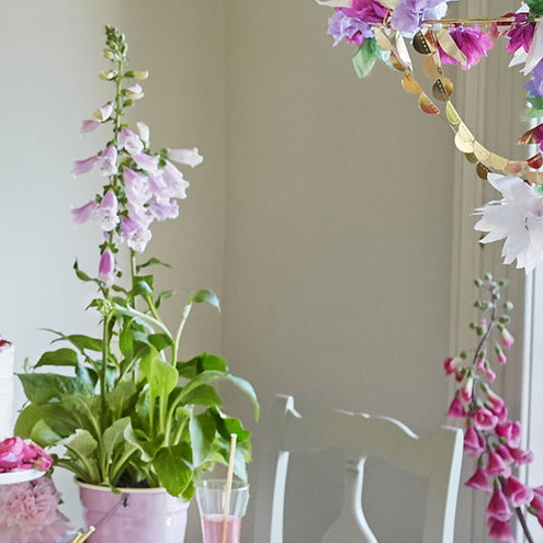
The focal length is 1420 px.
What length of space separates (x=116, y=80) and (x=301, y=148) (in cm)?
96

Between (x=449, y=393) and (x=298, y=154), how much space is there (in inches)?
24.1

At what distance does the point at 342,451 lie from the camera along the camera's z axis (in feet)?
9.14

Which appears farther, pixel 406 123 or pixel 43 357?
pixel 406 123

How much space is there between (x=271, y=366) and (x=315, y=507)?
313 mm

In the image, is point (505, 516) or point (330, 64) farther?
point (330, 64)

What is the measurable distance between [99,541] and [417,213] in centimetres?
102

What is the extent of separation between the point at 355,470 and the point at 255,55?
1.01 metres

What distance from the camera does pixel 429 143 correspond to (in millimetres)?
2758

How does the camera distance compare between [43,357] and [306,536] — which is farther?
[306,536]

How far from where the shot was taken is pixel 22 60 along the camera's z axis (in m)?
2.74

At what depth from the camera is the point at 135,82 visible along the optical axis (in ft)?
9.45

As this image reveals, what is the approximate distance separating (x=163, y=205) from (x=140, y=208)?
0.06 metres

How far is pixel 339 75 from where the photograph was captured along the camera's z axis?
2.92 metres

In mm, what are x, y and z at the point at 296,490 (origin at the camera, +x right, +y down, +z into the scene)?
(52, 462, 3042)

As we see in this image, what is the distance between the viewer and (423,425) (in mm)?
2796

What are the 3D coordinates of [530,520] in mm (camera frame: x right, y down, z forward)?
(474, 456, 2685)

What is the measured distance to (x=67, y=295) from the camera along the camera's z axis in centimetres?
286

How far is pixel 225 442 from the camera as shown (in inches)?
85.7

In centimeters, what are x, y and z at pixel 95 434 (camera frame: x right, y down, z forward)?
(-27, 25, 215)

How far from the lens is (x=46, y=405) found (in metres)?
2.21
